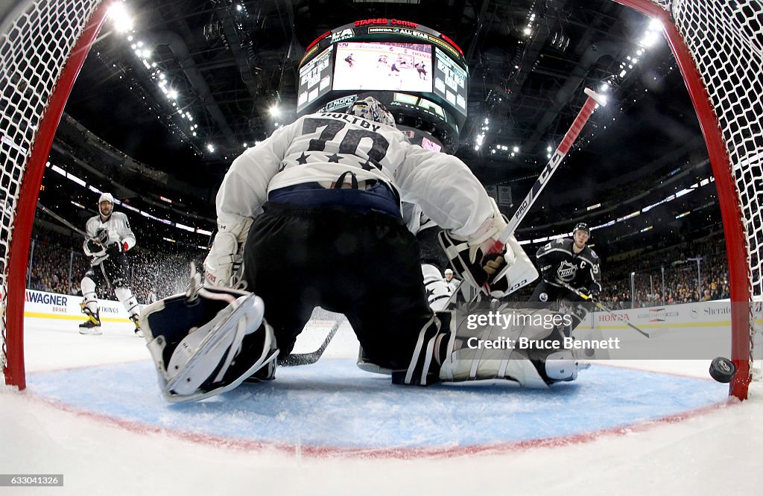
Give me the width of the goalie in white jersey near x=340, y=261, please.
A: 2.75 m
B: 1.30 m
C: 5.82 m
B: 1.30 m
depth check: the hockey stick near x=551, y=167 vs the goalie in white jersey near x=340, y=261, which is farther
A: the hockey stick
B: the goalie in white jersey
A: the hockey stick
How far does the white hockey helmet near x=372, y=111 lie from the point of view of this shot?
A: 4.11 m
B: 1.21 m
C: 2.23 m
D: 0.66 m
C: 2.23 m
